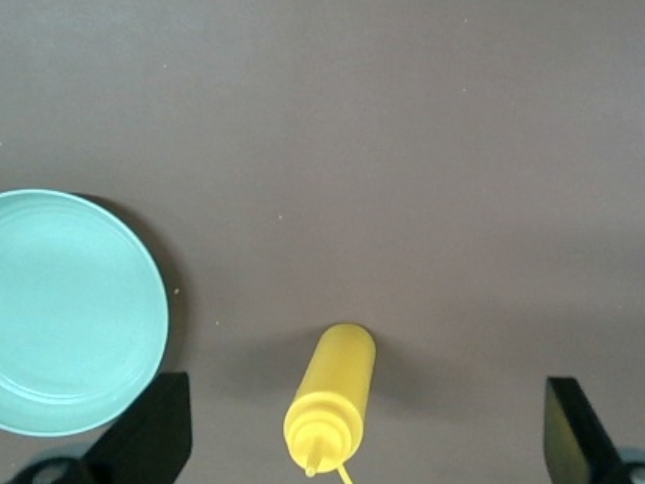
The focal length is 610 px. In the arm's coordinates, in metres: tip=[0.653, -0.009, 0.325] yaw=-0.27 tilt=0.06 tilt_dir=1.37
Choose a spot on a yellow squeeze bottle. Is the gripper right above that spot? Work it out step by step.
Yellow squeeze bottle: at (323, 423)
Where the gripper would land: (397, 221)
Gap right in the image ≈ -0.042 m
Gap up in the image ≈ -0.097 m
Image right, in the arm's axes = (cos(yaw), sin(yaw)) = (cos(-0.27), sin(-0.27)) = (0.964, -0.267)
Image up, in the arm's axes = (-sin(yaw), cos(yaw)) = (0.267, 0.964)
Move = gap right × image right + gap up × image up = -0.042 × (0.964, -0.267) + (-0.097) × (0.267, 0.964) = (-0.066, -0.082) m
New position = tip + move = (0.653, -0.009) + (-0.066, -0.082) = (0.587, -0.091) m
Length of the move = √((-0.066)² + (-0.082)²) = 0.105 m
Lined up (within 0.02 m)? 0.105 ≥ 0.02, so no
